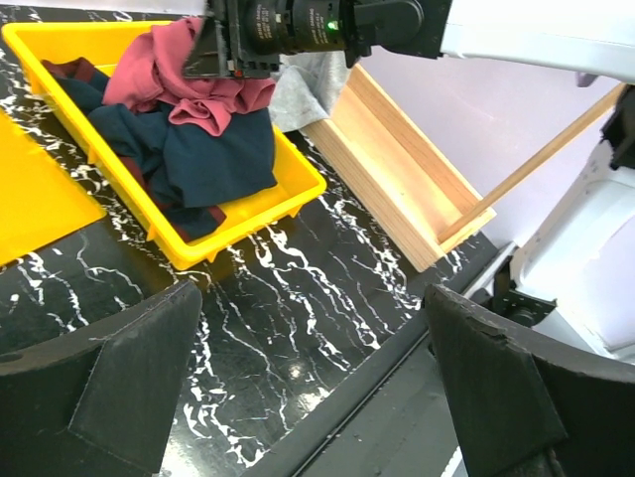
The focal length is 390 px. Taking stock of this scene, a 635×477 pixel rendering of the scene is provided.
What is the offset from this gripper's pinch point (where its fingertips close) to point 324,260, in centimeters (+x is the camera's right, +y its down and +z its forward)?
(1.0, 0.8, 40.9)

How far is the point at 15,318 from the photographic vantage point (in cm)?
34.9

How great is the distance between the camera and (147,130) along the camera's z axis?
42.6 cm

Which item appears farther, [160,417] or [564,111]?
[564,111]

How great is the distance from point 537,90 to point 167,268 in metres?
0.705

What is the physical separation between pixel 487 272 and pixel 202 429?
57.2 cm

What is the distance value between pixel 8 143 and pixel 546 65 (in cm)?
55.6

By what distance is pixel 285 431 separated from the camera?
0.403 meters

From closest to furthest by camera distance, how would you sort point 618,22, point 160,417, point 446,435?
1. point 160,417
2. point 618,22
3. point 446,435

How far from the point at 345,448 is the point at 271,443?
8.5 centimetres

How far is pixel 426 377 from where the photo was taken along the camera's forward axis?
52.2 centimetres

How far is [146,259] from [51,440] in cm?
40.0

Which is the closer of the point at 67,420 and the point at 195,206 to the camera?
the point at 67,420

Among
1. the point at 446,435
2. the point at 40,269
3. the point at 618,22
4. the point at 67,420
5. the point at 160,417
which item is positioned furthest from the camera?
the point at 446,435

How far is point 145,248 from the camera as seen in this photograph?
1.457 feet

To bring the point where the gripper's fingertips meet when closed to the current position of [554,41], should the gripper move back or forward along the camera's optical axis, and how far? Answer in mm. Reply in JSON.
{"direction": "forward", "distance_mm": 151}

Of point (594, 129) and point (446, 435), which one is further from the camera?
point (594, 129)

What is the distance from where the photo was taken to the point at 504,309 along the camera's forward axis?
509 mm

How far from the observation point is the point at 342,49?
0.350m

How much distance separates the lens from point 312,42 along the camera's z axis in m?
0.354

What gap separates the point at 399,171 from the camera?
2.515ft

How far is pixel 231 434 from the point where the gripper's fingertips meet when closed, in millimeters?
298

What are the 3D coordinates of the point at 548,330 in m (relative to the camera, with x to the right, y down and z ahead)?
(0.427, 0.165, 0.715)

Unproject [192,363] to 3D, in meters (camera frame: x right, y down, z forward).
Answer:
(-0.131, 0.125, 0.399)

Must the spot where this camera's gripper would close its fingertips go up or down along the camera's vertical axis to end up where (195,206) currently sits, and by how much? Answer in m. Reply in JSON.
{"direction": "up", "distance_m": 0.060}

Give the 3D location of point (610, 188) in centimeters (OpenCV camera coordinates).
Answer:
(27.9, -5.1, 36.5)

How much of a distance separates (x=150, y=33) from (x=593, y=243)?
556 mm
